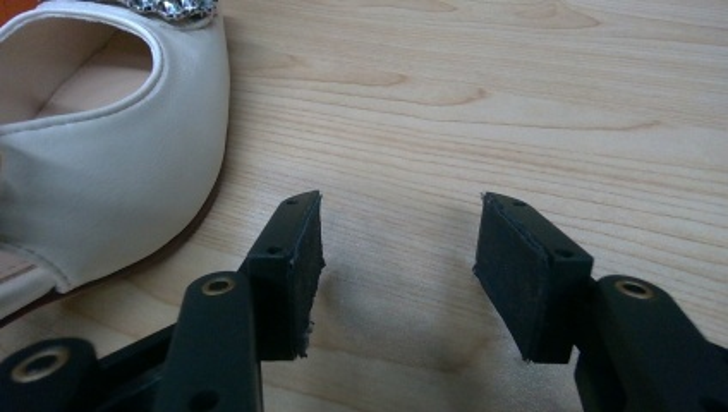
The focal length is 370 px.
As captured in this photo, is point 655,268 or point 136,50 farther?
point 136,50

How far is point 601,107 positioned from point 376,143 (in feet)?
0.298

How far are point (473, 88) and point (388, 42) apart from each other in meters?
0.047

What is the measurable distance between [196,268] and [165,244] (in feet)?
0.049

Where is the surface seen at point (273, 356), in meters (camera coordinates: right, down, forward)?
(-0.017, 0.029, 0.072)

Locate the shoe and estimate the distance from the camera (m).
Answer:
[95,155], 0.085 m

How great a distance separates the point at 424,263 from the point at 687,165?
102 millimetres

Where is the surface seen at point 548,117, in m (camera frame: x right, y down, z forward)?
(0.072, -0.034, 0.145)

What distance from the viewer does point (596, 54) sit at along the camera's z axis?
0.538 feet

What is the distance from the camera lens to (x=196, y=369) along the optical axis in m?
0.048

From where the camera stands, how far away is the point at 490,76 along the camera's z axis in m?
0.158

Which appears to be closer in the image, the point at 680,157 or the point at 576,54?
the point at 680,157

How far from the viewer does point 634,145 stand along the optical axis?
0.449ft

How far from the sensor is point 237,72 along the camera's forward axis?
166mm

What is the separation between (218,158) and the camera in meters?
0.126

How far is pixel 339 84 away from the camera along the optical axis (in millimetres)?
159

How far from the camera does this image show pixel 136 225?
9.6 cm

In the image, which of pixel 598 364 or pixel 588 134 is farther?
pixel 588 134
